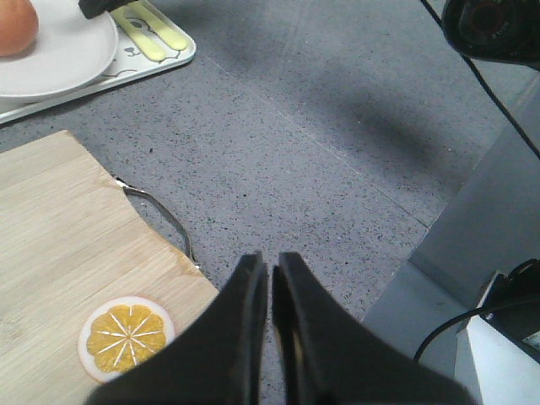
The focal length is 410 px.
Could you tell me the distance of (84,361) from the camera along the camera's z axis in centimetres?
25.4

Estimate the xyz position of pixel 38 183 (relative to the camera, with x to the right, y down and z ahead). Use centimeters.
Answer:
(-18.3, 0.0, 32.8)

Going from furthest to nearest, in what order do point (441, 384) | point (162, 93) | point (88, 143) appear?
point (162, 93) → point (88, 143) → point (441, 384)

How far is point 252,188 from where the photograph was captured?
40.0 centimetres

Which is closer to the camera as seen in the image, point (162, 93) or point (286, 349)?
point (286, 349)

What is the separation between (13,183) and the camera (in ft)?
1.059

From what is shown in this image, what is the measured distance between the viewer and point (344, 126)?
0.497 meters

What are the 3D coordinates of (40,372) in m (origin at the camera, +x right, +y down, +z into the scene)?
(-0.137, 0.112, 0.248)

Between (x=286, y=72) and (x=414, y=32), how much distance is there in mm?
299

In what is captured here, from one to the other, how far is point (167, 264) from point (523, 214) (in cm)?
98.7

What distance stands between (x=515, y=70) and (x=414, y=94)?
0.259m

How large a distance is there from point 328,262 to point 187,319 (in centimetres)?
13.6

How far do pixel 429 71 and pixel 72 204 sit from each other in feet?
1.751

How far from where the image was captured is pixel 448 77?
2.082 ft

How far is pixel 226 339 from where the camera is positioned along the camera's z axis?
74 mm

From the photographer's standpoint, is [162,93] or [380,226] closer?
[380,226]

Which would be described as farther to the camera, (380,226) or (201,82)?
(201,82)

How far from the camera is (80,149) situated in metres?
0.358

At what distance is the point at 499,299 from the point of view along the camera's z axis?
0.505 metres

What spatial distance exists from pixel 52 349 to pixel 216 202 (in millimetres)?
170

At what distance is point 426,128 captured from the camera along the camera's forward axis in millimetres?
534

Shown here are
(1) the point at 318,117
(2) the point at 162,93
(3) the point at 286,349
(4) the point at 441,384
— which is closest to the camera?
(4) the point at 441,384

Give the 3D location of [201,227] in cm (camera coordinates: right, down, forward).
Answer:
(-6.0, 3.8, 35.7)
